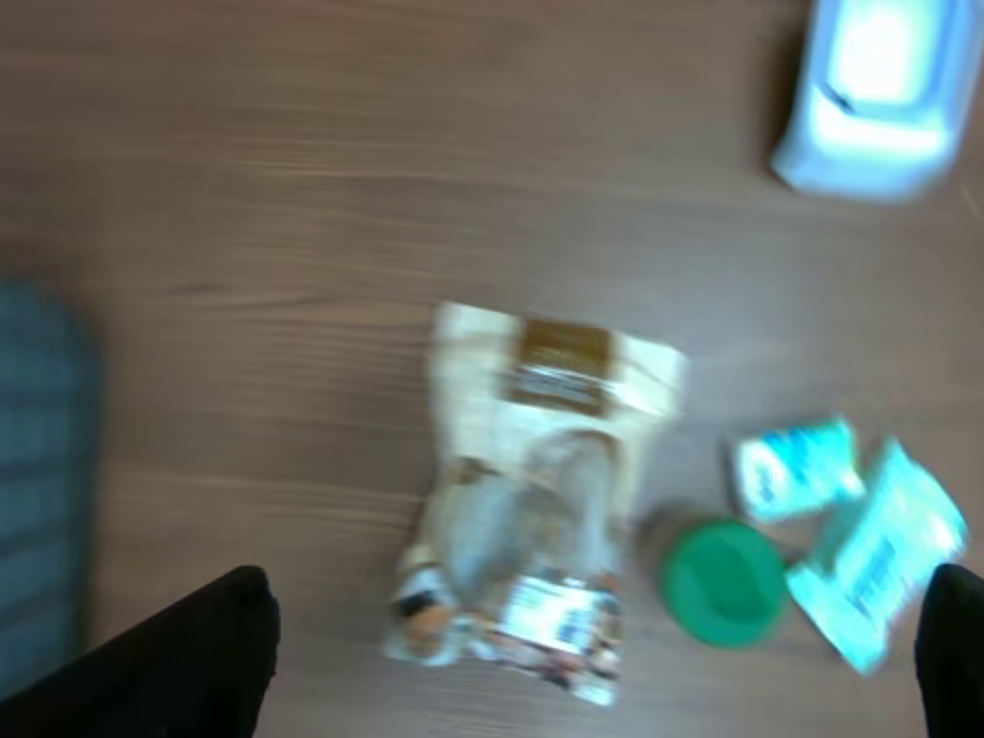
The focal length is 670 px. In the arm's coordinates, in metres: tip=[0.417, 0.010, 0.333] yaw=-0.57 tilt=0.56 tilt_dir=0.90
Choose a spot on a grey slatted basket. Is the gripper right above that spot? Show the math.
Grey slatted basket: pixel (1, 367)
Where the gripper would land: (528, 478)
Offset right in the image ≈ -0.260 m
Offset up in the image ≈ 0.055 m
Image right, in the arm's axes = (cos(yaw), sin(yaw)) = (cos(-0.57), sin(-0.57)) = (0.842, -0.540)
Image up, in the arm's axes = (-sin(yaw), cos(yaw)) = (0.540, 0.842)
Move = offset right × image right + offset up × image up = -0.260 × (0.842, -0.540) + 0.055 × (0.540, 0.842) = (-0.189, 0.187) m
New position = tip + move = (0.417, 0.010) + (-0.189, 0.187) = (0.228, 0.197) m
Distance to move = √((-0.189)² + 0.187²) = 0.266 m
Lined up (within 0.02 m)? 0.266 ≥ 0.02, so no
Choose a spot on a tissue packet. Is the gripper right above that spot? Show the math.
Tissue packet: pixel (894, 536)
Where the gripper would land: (528, 478)
Offset right in the image ≈ 0.230 m
Offset up in the image ≈ -0.034 m
Image right, in the arm's axes = (cos(yaw), sin(yaw)) = (cos(-0.57), sin(-0.57)) = (0.842, -0.540)
Image up, in the arm's axes = (-sin(yaw), cos(yaw)) = (0.540, 0.842)
Move = offset right × image right + offset up × image up = 0.230 × (0.842, -0.540) + (-0.034) × (0.540, 0.842) = (0.175, -0.153) m
New position = tip + move = (0.417, 0.010) + (0.175, -0.153) = (0.592, -0.143) m
Distance to move = √(0.175² + (-0.153)²) = 0.232 m
Lined up (within 0.02 m)? 0.232 ≥ 0.02, so no
